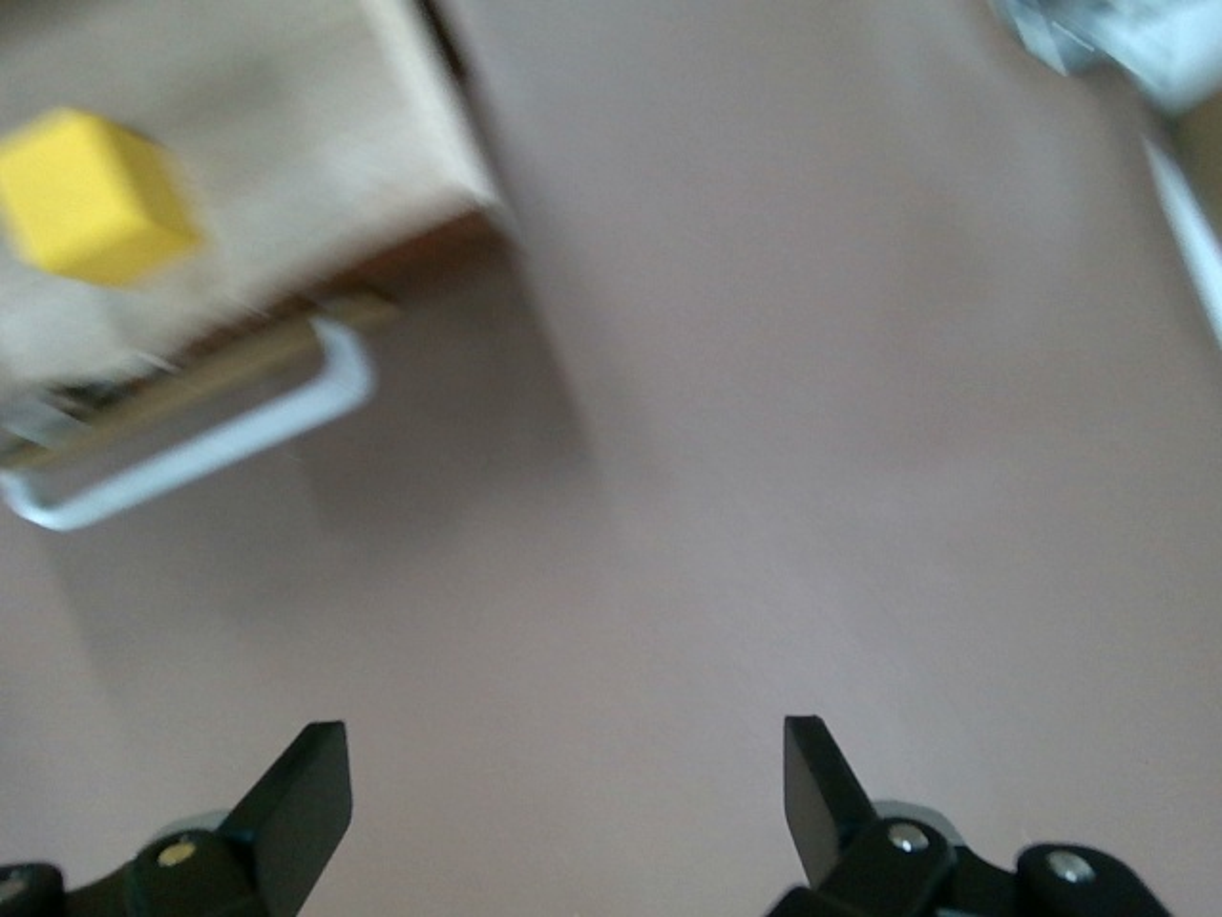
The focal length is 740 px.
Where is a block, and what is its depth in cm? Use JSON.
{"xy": [90, 191], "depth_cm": 27.2}
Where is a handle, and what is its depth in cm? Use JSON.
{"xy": [210, 447], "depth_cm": 31.8}
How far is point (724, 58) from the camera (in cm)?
44.2
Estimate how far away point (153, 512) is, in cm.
46.1
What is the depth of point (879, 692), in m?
0.443
